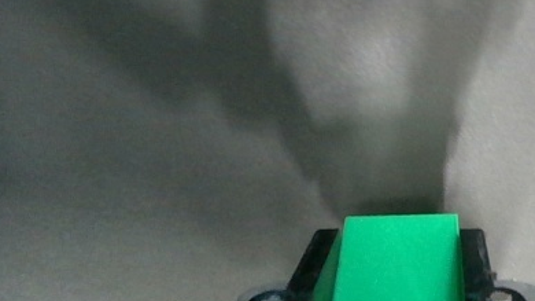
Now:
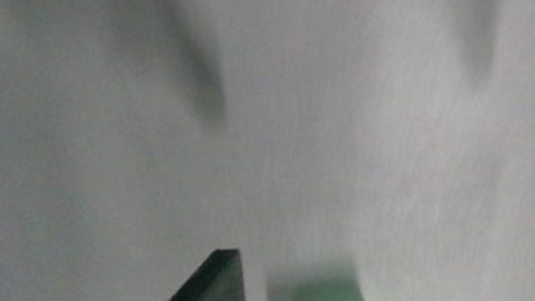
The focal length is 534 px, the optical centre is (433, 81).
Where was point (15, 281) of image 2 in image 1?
[62, 88]
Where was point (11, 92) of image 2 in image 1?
out of view
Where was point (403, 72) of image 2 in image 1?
out of view
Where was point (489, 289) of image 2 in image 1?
out of view
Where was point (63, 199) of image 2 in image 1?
out of view
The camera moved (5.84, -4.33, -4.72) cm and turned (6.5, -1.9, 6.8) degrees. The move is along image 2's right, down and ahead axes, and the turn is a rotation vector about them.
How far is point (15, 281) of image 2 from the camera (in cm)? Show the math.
Same point in image 1: (62, 88)
Lens distortion: small
With the camera's turn undone = (62, 88) rotated by (-6.5, 1.9, -6.8) degrees = (90, 191)
Shift in y = 191 - 281 = -90 px
Pixels from centre = 191 - 81 = 110 px
Depth = (focal length * move down - pixels from centre * move ahead) / shift = (534 * (-4.33) - 110 * (-4.72)) / (-90) = (-2312.22 - (-519.2)) / (-90) = -1793.02 / (-90) = 19.9 cm
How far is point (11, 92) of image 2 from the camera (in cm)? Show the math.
Same point in image 1: out of view, so can't triangulate
Depth by eye ≈ 16.5 cm
